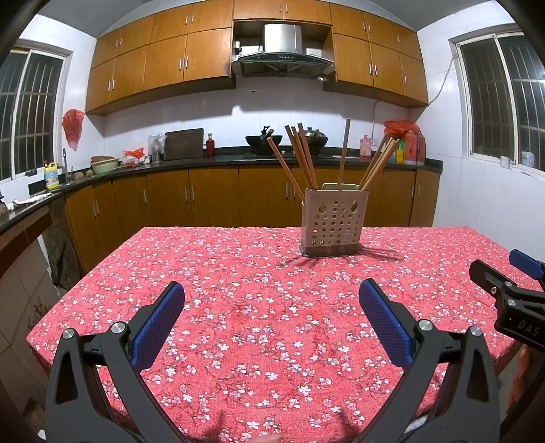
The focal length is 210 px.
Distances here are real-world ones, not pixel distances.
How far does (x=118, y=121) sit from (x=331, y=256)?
2599 millimetres

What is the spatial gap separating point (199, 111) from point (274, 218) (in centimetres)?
132.0

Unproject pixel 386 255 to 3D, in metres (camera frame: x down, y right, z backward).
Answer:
(0.078, 0.263, -0.429)

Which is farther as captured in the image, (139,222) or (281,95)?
(281,95)

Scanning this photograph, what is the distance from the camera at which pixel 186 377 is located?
167 millimetres

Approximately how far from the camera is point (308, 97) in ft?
6.014

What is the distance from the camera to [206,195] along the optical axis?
1.517m

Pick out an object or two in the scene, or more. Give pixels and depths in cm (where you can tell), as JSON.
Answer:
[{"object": "wok", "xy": [264, 140]}, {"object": "red flowered cloth", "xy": [272, 306], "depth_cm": 29.3}, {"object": "beige perforated utensil holder", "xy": [335, 222], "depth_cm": 41.0}]

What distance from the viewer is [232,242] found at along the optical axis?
0.493m

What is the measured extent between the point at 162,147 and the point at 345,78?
1.865m

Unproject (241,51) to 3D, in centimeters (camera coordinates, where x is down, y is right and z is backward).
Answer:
(-171.0, -31.0, -160.1)

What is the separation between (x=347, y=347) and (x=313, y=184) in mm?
275

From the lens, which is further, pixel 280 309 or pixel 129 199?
pixel 129 199

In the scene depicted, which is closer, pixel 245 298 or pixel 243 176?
pixel 245 298

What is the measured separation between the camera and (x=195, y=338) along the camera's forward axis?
22.5 centimetres

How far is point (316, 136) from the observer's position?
1.613 meters

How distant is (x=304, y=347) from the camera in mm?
219

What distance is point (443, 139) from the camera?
1.447m
